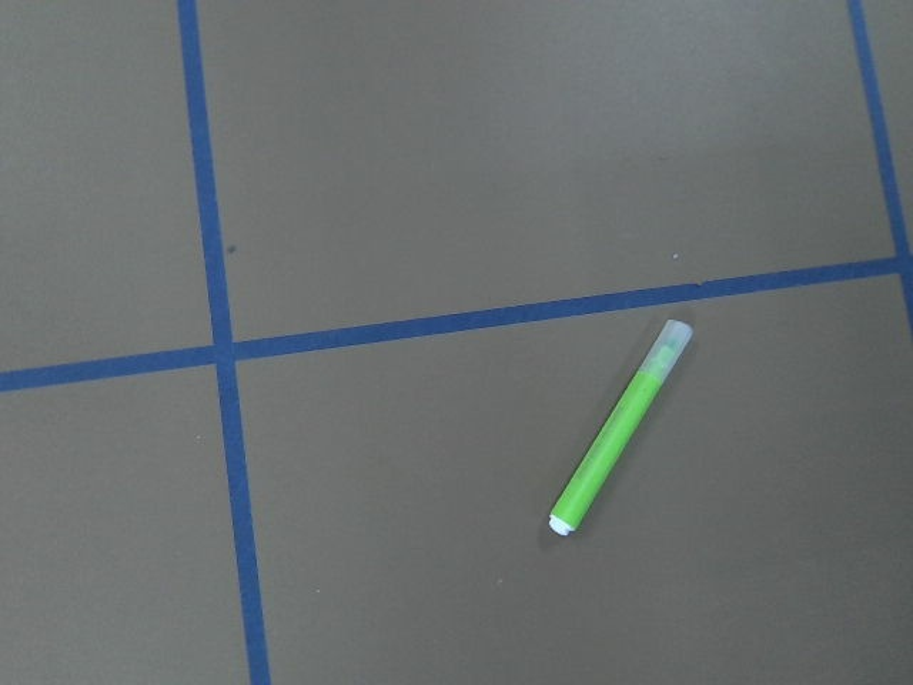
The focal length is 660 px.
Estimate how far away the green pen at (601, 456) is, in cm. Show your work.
Real size ≈ 13.4 cm
Endpoints: (557, 531), (681, 323)
Size in the image = √((681 − 557)² + (531 − 323)²) = 242 px
Distance = focal length × real size / size in the image = 660 × 13.4 / 242 = 36.5 cm
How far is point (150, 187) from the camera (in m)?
0.357
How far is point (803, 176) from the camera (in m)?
0.398
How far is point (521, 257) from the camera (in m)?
0.375
